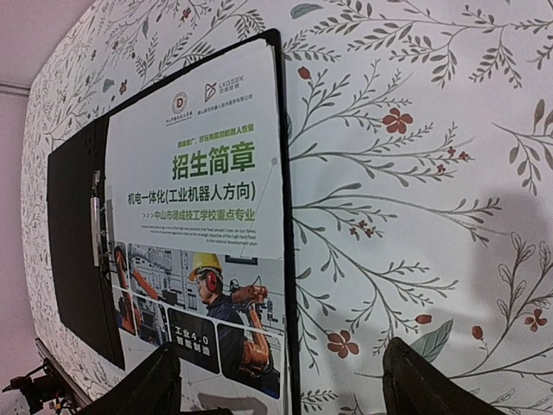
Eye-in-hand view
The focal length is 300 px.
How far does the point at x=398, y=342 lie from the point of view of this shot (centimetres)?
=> Around 8.5 cm
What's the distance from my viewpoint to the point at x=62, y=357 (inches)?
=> Around 17.6 in
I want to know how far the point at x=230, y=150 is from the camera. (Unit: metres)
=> Around 0.189 m
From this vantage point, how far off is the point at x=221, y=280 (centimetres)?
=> Around 19.3 cm
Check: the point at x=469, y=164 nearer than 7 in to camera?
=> Yep
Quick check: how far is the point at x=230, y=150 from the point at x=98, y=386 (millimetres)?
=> Around 443 mm
